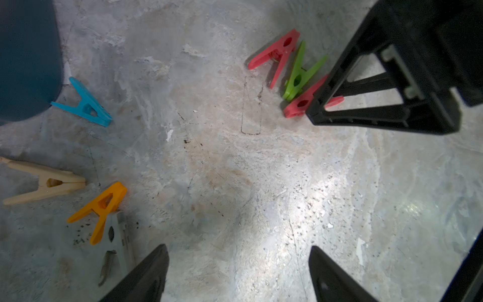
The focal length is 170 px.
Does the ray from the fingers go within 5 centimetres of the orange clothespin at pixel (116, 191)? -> No
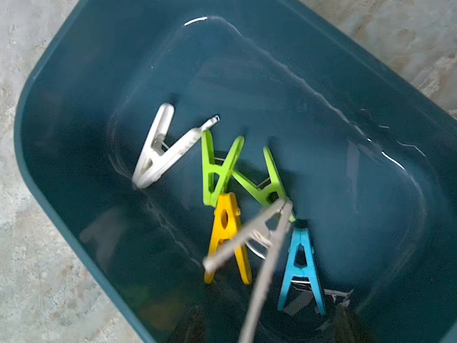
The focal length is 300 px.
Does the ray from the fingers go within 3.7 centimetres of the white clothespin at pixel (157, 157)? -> No
